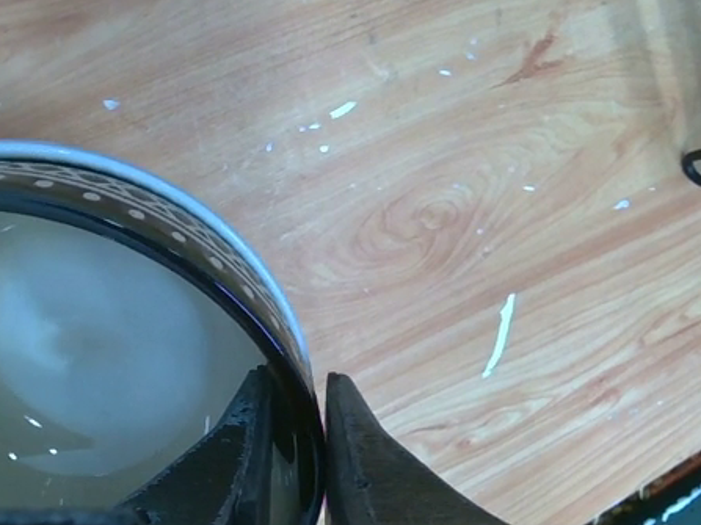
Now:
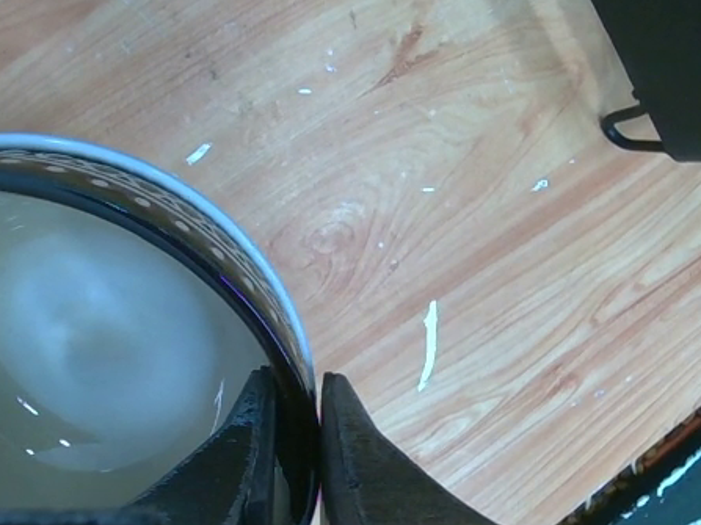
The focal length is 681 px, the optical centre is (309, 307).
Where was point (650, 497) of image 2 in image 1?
[655, 521]
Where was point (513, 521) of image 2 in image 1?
[536, 522]
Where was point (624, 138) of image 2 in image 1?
[700, 176]
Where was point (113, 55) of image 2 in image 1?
[289, 0]
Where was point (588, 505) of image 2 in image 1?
[596, 522]
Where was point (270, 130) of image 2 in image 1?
[408, 102]
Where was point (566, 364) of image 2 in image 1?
[611, 378]
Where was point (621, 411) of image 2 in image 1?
[648, 433]
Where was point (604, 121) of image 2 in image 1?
[685, 157]
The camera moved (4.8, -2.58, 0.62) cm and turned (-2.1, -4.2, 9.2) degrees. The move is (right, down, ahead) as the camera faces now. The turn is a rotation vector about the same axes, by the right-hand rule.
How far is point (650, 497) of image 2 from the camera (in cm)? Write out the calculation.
In image 1: (655, 521)
Lens distortion: small
With the camera's turn undone = (655, 521) rotated by (2.1, 4.2, -9.2) degrees = (746, 439)
Parallax in x = 746 - 650 = 96 px
Pixels from centre = 746 - 309 = 437 px
Depth = (focal length · move right - pixels from centre · move ahead) / parallax = (681 · 4.8 - 437 · 0.62) / 96 = (3268.8 - 270.94) / 96 = 2997.86 / 96 = 31.2 cm
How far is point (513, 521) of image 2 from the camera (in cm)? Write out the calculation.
In image 1: (536, 522)
Lens distortion: small
With the camera's turn undone = (536, 522) rotated by (2.1, 4.2, -9.2) degrees = (621, 457)
Parallax in x = 621 - 513 = 108 px
Pixels from centre = 621 - 309 = 312 px
Depth = (focal length · move right - pixels from centre · move ahead) / parallax = (681 · 4.8 - 312 · 0.62) / 108 = (3268.8 - 193.44) / 108 = 3075.36 / 108 = 28.5 cm
